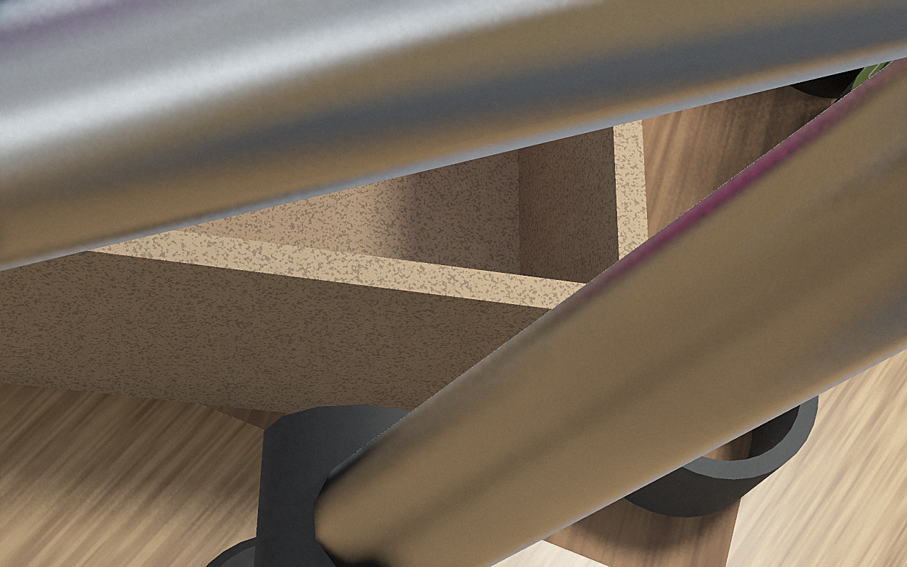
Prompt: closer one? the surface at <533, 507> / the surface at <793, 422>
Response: surface at <533, 507>

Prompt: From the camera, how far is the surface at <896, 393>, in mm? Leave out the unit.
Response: 756

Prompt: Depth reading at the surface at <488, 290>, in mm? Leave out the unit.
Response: 583

